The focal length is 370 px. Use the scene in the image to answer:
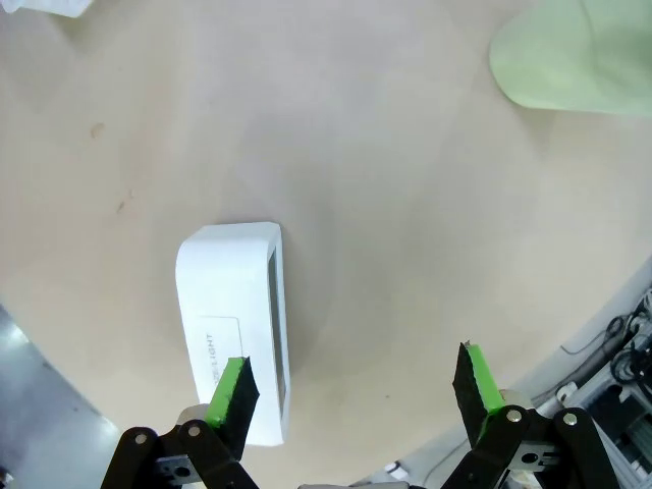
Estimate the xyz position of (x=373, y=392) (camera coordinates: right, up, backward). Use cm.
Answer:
(3.9, -11.8, -28.8)

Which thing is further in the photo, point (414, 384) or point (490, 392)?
point (414, 384)

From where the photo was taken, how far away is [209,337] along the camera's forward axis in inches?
7.25

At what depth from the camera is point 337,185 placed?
0.781 ft

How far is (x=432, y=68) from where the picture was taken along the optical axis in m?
0.218

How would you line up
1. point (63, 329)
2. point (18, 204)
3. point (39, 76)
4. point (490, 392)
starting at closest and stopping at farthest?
point (490, 392) → point (39, 76) → point (18, 204) → point (63, 329)

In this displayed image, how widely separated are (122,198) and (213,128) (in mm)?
82

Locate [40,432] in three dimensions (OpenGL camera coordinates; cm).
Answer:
(-145.4, -92.7, -129.8)

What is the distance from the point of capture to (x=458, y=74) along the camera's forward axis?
0.721ft

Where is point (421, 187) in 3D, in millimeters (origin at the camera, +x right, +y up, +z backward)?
(64, 42, -241)

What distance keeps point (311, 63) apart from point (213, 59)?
64 millimetres

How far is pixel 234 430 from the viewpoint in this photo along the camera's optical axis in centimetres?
10.5

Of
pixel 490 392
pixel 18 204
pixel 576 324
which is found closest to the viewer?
pixel 490 392

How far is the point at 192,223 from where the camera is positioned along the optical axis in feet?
0.786

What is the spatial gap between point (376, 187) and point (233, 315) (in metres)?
0.123

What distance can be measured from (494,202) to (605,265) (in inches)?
5.63

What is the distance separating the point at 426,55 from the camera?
0.215 meters

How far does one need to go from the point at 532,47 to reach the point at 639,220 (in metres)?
0.221

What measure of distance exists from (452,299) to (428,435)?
14.2 centimetres

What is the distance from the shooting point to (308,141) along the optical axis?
0.750ft

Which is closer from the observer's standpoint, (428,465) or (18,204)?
(18,204)

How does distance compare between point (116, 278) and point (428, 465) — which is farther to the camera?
point (428, 465)

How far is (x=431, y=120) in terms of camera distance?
228 millimetres
